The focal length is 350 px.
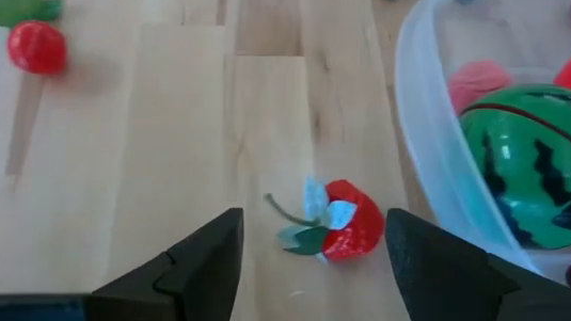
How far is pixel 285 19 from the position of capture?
20.1cm

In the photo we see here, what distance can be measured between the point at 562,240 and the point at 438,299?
7.0 centimetres

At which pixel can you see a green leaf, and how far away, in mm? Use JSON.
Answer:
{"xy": [19, 6], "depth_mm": 184}

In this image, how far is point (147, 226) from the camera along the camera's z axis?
5.96 inches

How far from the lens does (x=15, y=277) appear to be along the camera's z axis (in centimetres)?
14.0

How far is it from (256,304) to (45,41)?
0.516ft

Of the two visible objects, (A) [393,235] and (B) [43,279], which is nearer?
(A) [393,235]

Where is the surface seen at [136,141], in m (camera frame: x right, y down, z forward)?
(-0.071, -0.009, 0.166)

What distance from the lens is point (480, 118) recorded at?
0.405 ft

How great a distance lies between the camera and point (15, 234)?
0.147 metres

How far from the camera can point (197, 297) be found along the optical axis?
2.60 inches

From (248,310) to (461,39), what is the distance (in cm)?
18.7

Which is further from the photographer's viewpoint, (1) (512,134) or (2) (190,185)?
(2) (190,185)

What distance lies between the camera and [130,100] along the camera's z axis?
17.4 centimetres

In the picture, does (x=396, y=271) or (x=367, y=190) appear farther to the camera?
(x=367, y=190)

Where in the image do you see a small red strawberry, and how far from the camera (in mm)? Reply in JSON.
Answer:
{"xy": [351, 225], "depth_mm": 132}

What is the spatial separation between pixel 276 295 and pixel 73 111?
0.131 m

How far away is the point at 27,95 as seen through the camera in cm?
17.2

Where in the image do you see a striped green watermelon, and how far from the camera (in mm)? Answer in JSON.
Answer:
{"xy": [544, 174], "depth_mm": 109}

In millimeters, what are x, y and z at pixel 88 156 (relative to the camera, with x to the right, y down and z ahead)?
(-92, -2, 162)
